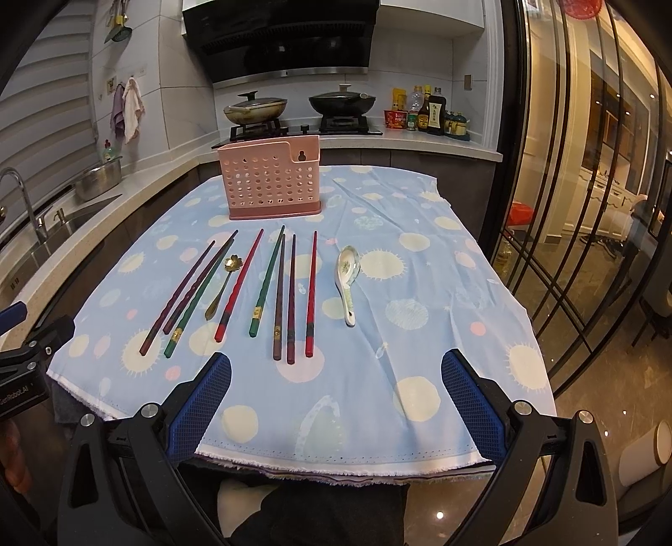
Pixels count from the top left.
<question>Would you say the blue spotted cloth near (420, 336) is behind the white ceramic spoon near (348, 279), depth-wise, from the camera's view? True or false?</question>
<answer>False</answer>
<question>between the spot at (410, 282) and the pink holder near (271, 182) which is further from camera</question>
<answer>The pink holder near (271, 182)</answer>
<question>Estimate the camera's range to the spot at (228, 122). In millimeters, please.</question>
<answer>Approximately 1269 mm</answer>
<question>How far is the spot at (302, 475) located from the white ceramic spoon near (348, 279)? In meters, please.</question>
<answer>Approximately 0.231 m</answer>
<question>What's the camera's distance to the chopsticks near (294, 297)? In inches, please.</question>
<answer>Approximately 11.9 in</answer>
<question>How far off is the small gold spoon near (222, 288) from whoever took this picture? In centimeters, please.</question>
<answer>Approximately 31.8 cm</answer>
